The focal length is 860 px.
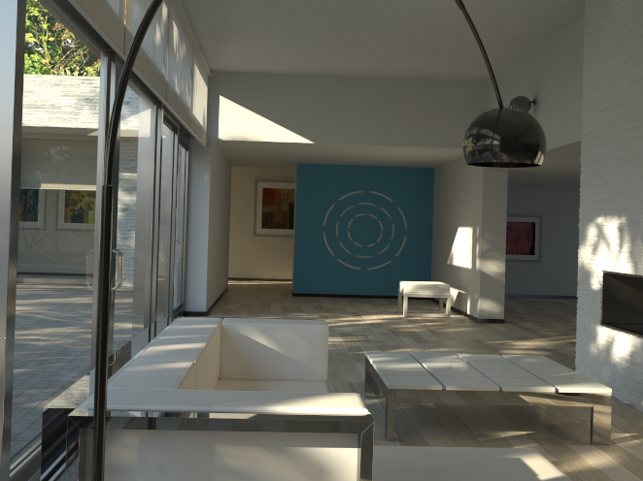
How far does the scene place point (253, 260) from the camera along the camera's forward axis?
18.0 metres

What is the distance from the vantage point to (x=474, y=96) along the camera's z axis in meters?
10.8

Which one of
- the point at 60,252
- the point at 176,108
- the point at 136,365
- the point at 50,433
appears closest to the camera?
the point at 50,433

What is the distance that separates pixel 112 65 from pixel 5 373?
2.32m

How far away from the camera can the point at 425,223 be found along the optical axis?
46.9 ft

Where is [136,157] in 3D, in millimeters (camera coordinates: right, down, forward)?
(-1274, -573, 5915)

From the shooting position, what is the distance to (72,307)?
13.8 ft

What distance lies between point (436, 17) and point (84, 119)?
4.25 metres

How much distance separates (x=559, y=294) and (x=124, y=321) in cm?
1133

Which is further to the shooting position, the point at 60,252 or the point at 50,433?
the point at 60,252

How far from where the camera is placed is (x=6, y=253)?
120 inches

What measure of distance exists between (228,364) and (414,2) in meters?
4.09

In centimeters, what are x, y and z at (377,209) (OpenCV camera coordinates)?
(93, -51, 1426)

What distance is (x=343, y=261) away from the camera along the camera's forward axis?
46.7 feet

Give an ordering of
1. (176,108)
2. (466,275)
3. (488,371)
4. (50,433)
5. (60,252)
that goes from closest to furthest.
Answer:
(50,433) → (60,252) → (488,371) → (176,108) → (466,275)

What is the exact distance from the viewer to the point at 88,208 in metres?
4.48

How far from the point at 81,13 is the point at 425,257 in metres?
10.9

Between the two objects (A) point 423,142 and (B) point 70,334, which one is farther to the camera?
(A) point 423,142

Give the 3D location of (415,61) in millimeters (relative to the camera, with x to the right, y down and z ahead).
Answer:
(1058, -2025, 9672)

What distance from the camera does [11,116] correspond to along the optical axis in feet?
9.95

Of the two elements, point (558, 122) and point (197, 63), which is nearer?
point (558, 122)

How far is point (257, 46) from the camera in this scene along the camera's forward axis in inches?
358

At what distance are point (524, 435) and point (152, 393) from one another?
118 inches
